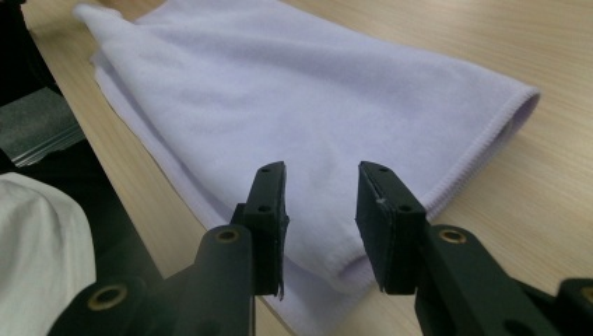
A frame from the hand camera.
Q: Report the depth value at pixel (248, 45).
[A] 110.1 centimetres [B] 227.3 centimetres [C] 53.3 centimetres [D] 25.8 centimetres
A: D
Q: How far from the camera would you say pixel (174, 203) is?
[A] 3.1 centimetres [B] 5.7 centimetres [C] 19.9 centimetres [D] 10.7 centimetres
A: C
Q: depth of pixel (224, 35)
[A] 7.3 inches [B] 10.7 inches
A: B
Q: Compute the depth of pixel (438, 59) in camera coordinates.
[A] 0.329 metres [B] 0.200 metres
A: B
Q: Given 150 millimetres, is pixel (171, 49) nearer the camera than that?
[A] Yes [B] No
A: B
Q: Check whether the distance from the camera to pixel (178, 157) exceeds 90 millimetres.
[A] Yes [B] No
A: A
